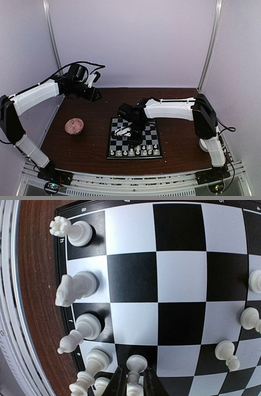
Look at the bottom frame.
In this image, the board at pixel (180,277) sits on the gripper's right.
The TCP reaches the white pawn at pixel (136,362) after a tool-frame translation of 1 millimetre to the right, 7 millimetres up and 2 millimetres forward.
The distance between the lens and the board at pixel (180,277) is 80 millimetres.
